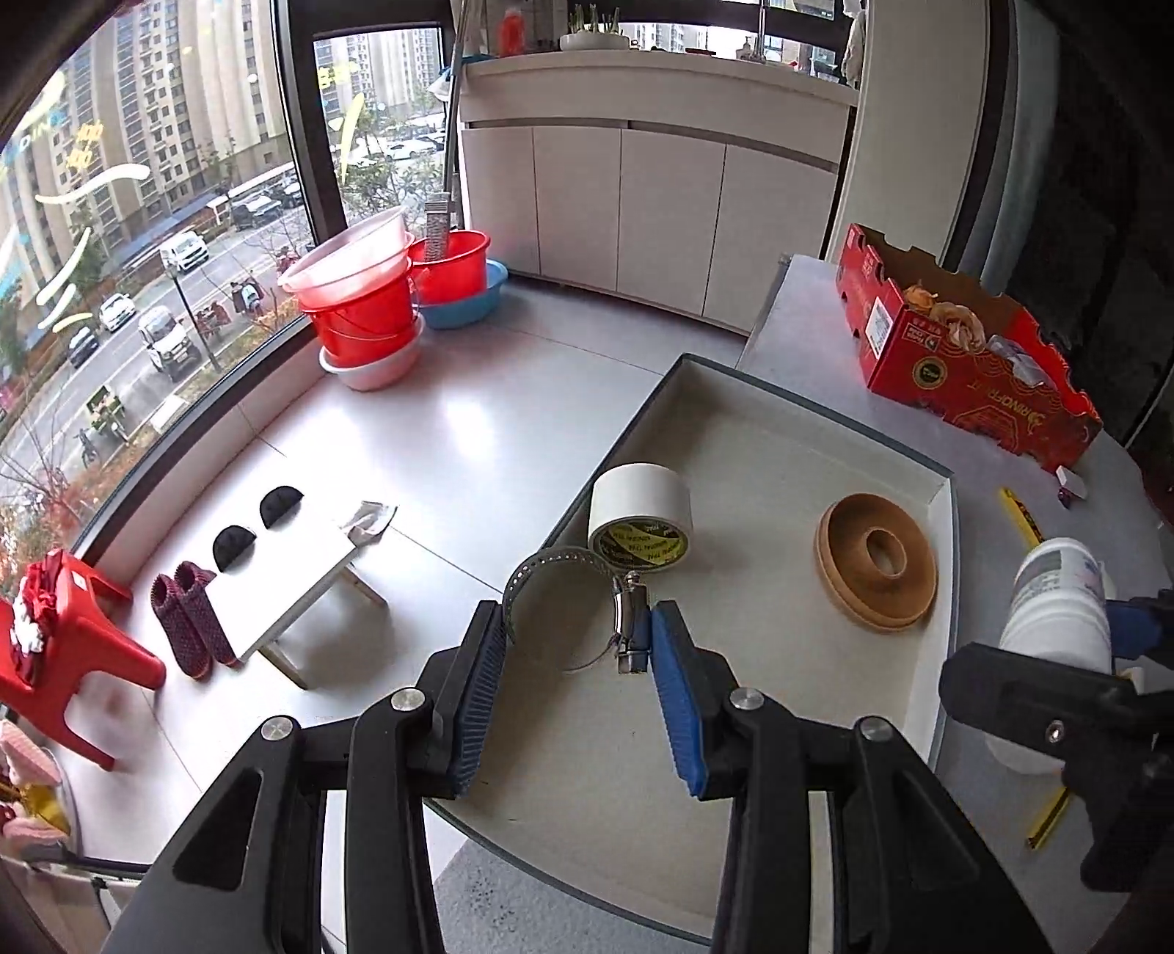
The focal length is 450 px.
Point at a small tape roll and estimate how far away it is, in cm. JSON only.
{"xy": [642, 518], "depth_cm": 18.5}
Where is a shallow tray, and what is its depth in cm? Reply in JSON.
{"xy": [580, 796], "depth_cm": 15.6}
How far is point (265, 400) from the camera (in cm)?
106.7
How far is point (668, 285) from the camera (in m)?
1.214
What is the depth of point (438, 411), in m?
1.099
